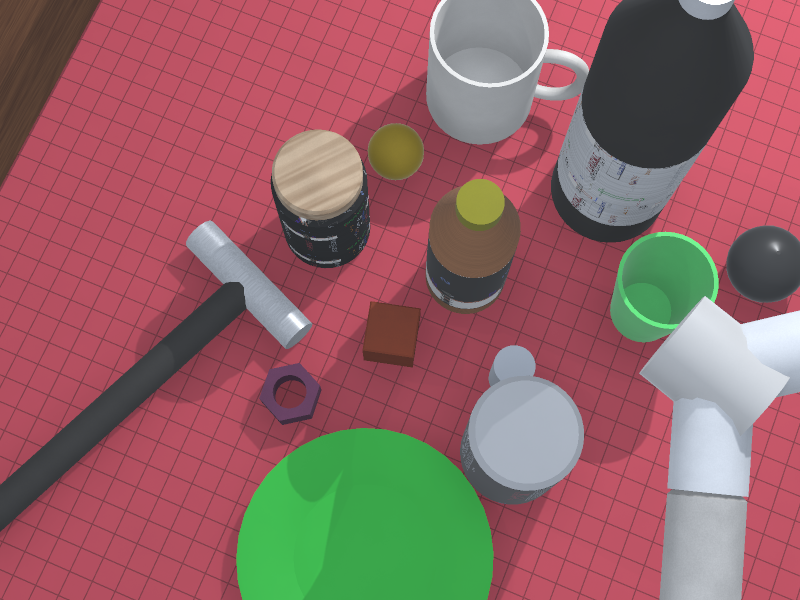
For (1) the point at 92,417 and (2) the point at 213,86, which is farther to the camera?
(2) the point at 213,86

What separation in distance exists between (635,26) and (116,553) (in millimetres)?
504

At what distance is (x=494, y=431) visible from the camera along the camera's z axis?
2.439 ft

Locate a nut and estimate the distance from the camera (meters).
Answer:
(279,379), 0.845 meters

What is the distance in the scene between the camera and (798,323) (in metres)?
0.652

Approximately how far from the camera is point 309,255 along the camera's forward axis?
854mm

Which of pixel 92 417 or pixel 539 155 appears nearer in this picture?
pixel 92 417

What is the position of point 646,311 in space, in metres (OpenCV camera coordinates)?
(0.184, 0.009, 0.873)

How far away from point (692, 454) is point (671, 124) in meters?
0.189

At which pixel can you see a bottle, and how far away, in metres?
[471,246], 0.749 metres

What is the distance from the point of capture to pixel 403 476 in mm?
836

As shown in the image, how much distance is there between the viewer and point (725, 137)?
0.913m

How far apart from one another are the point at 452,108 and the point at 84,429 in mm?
353

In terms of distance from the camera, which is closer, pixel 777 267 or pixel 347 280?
pixel 777 267

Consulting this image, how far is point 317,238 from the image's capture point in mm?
808

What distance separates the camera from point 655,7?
638 millimetres

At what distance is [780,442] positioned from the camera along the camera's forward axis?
2.797 feet

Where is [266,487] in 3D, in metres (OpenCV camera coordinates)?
(-0.095, 0.133, 0.828)

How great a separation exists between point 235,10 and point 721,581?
0.579 metres
